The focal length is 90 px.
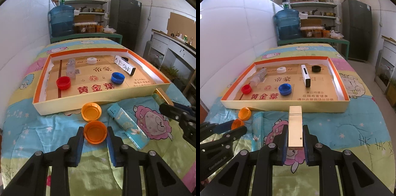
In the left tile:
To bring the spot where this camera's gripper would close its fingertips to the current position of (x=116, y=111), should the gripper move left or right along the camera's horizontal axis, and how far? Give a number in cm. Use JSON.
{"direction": "right", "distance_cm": 3.2}

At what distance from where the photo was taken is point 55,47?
0.460 metres

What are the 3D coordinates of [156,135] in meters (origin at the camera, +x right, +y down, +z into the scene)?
(0.098, 0.060, 0.123)

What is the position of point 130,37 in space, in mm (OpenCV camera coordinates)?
(759, -1440, 1742)

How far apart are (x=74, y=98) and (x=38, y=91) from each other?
0.074 m

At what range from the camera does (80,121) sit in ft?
0.441

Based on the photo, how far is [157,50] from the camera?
3.473ft

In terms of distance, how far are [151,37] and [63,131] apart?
1.973m

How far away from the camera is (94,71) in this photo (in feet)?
0.760

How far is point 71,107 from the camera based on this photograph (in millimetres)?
140

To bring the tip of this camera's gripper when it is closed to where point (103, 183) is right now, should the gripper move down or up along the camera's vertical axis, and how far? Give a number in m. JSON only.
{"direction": "down", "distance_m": 0.057}

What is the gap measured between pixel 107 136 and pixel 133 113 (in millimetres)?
73

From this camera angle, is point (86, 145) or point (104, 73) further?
point (104, 73)

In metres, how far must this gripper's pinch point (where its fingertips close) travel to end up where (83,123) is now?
0.020

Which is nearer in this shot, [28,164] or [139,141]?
[28,164]

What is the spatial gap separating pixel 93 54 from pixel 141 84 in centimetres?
20.1

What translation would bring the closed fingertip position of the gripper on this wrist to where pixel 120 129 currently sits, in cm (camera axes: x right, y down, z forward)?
(3.8, 0.2, 0.3)

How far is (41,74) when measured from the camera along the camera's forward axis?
0.172 metres

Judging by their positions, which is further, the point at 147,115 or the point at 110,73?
the point at 110,73

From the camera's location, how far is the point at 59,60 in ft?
0.930

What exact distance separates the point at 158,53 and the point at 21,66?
5.428 feet

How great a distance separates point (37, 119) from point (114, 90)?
0.452ft

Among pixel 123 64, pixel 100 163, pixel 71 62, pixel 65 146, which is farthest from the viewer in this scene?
pixel 123 64

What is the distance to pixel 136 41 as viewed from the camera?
6.271ft

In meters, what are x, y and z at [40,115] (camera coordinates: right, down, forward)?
(-0.097, 0.028, 0.134)

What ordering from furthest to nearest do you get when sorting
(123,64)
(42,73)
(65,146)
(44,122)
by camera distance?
(123,64)
(42,73)
(44,122)
(65,146)

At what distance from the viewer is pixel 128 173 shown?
0.137ft
